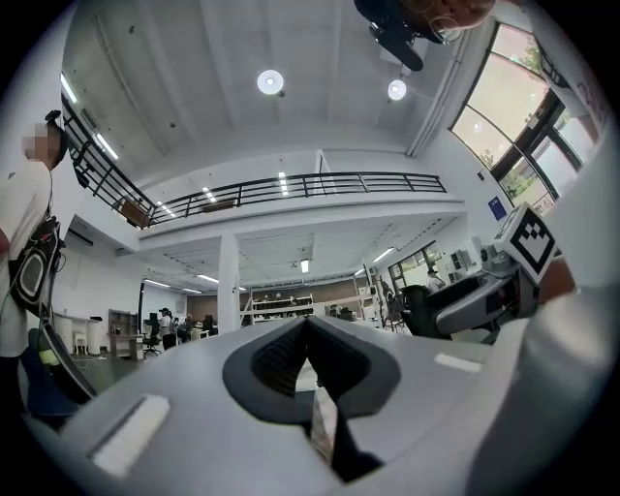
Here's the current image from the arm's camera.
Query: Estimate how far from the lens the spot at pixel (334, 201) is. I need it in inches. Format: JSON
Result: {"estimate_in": 92.9}
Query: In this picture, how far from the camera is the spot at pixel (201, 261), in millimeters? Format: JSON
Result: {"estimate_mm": 3588}
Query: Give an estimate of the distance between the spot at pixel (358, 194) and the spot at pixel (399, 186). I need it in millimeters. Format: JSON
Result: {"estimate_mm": 1537}
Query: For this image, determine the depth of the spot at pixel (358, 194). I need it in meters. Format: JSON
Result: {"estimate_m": 2.434}
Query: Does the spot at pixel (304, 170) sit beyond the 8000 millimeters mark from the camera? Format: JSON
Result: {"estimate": false}
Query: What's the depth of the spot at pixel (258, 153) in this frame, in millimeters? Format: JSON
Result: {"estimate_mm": 3404}
